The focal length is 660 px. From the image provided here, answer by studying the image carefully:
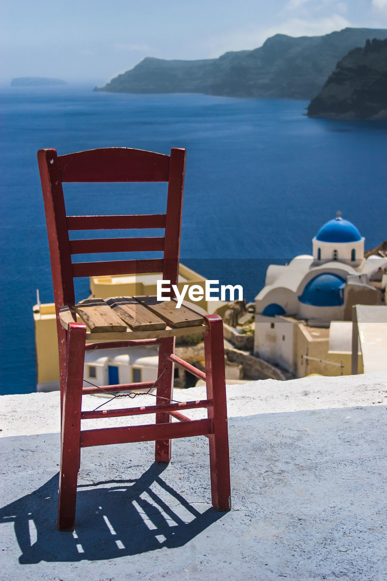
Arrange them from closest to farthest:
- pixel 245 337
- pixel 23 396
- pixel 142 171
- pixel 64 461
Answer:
pixel 64 461
pixel 142 171
pixel 23 396
pixel 245 337

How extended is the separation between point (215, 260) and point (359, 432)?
44.2 m

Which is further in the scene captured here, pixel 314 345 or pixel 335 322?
pixel 314 345

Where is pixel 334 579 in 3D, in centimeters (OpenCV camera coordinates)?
(31, 64, 146)

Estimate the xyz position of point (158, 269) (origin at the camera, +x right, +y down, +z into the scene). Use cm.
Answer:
(-11, -7, 210)

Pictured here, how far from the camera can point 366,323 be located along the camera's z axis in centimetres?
589

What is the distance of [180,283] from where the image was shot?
19.9 m

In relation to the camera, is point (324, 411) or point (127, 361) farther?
point (127, 361)

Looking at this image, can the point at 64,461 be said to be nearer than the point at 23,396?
Yes

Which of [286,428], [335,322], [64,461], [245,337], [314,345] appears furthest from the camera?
[245,337]

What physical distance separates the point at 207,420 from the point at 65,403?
38cm

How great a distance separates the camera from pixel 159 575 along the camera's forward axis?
1462 millimetres

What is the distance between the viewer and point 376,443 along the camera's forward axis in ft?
7.21

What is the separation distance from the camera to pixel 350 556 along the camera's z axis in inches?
61.2

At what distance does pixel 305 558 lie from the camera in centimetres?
154

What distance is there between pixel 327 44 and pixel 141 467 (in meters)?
84.0

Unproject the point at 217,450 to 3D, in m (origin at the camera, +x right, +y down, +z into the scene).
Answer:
(0.06, 0.43, 1.75)

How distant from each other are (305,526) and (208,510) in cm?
27

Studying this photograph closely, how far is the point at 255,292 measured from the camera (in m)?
38.9

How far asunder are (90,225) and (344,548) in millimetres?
1104

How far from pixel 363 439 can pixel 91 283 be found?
820 inches

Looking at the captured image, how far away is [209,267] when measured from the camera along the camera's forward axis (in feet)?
144

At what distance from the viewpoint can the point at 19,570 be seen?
1484 mm
